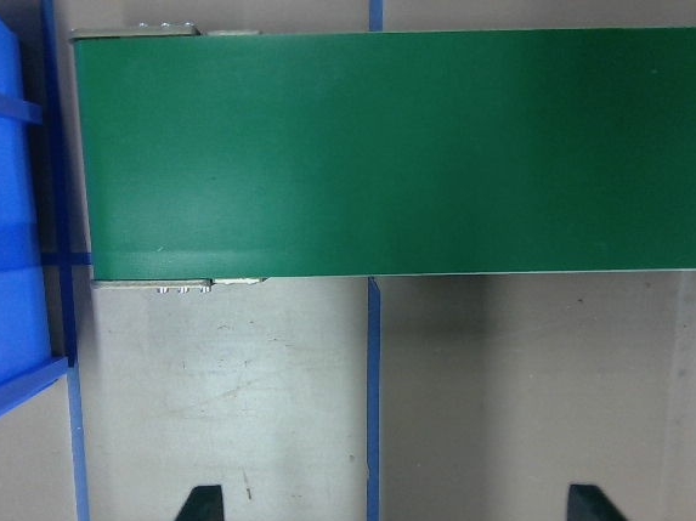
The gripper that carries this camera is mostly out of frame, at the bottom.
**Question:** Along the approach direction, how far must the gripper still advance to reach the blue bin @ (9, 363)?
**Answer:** 222 millimeters

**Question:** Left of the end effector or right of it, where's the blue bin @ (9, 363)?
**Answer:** left

